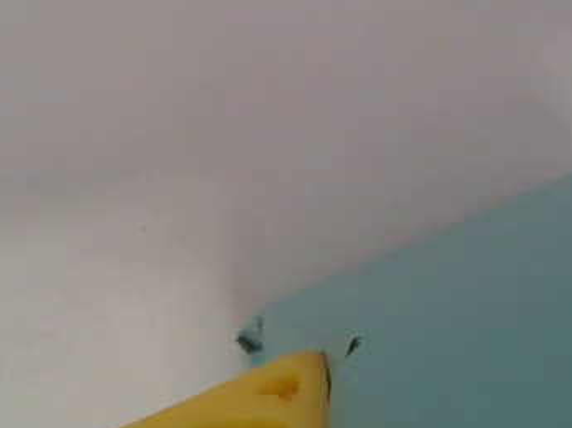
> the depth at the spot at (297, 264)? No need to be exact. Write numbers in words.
Twenty-three centimetres.
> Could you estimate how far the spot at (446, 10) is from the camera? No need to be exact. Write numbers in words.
Twenty-five centimetres.
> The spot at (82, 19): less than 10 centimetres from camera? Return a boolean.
False
